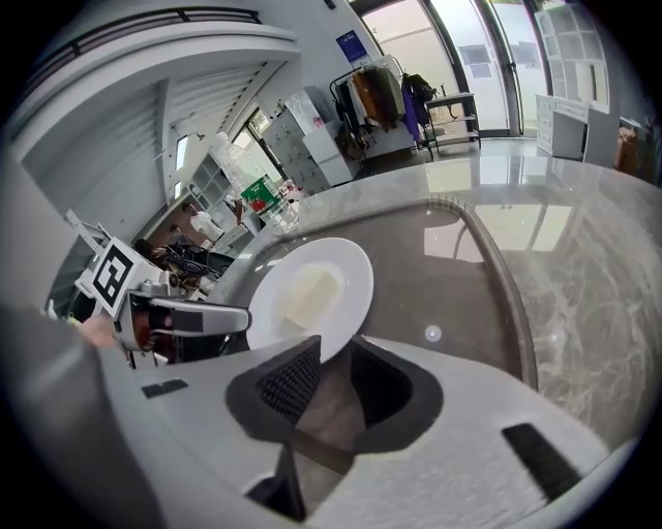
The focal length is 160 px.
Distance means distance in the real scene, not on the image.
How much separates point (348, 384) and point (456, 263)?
13.1cm

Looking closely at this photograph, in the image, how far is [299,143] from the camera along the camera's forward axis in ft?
7.732

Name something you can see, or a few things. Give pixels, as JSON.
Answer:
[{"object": "plate", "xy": [309, 293]}]

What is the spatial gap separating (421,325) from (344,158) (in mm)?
2690

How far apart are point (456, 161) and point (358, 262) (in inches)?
11.05

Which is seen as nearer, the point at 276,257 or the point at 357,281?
the point at 357,281

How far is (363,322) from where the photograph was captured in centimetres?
12.3

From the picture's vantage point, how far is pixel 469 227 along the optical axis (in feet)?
0.412

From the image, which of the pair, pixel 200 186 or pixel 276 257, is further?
pixel 200 186

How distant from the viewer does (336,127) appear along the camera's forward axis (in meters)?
2.037

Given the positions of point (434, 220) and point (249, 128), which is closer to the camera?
point (434, 220)

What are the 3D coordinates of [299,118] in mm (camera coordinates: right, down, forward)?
(-532, -2210, 1951)

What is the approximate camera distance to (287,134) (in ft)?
7.513

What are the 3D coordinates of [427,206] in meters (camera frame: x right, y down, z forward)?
(0.120, -0.065, 0.175)

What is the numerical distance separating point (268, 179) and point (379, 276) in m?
0.256

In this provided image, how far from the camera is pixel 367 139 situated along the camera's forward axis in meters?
2.014

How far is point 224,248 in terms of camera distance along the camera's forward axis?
2166 millimetres

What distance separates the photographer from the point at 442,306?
10.0cm
